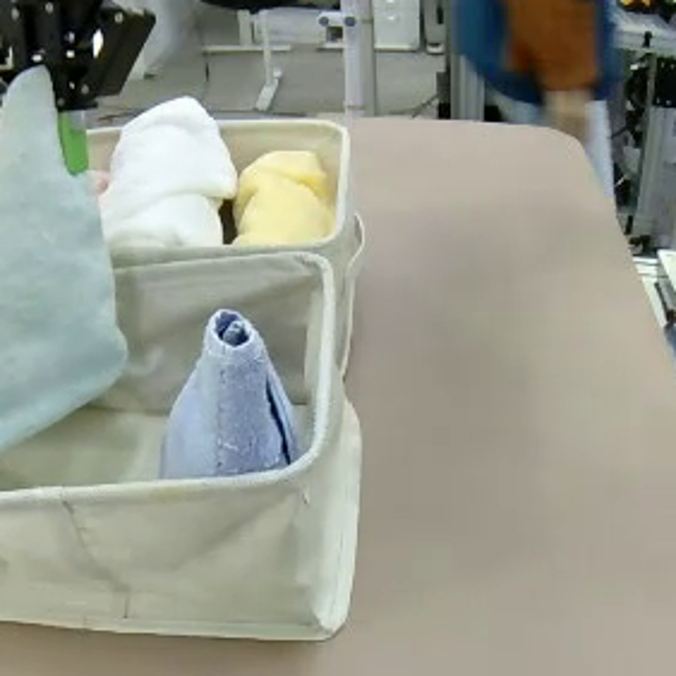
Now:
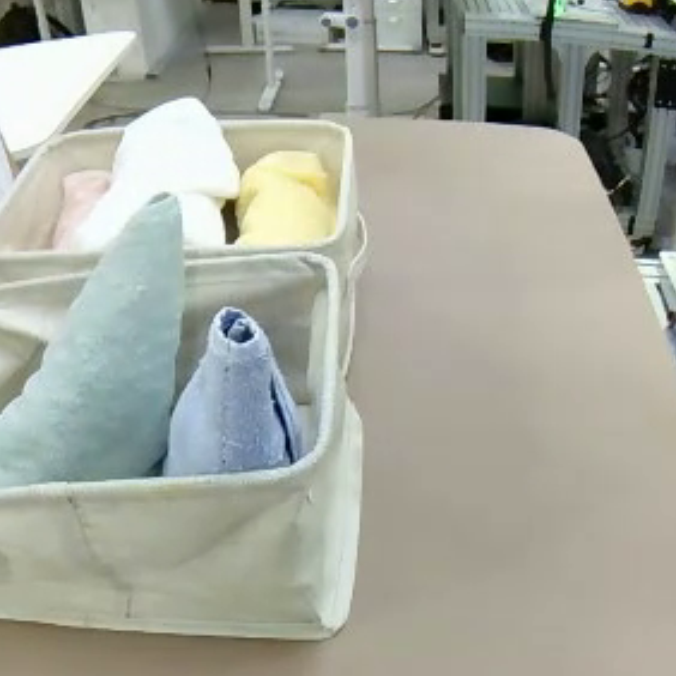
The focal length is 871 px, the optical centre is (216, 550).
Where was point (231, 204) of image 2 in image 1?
[228, 205]
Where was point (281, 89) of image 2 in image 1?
[279, 89]
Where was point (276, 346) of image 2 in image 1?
[272, 347]
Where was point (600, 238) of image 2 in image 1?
[599, 237]
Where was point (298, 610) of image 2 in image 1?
[296, 610]
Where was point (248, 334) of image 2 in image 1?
[243, 336]
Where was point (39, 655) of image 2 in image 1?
[37, 656]
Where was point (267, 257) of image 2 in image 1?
[263, 257]
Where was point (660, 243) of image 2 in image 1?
[658, 242]
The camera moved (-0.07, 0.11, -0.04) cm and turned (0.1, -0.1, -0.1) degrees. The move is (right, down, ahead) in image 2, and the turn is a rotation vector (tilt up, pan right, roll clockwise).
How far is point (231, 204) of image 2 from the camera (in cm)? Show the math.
Match in image 1: (228, 205)
Lens distortion: too large to triangulate
Estimated depth ≈ 72.0 cm
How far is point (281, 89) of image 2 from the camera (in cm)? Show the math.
Match in image 1: (279, 89)
Lens distortion: too large to triangulate
Estimated depth ≈ 366.9 cm
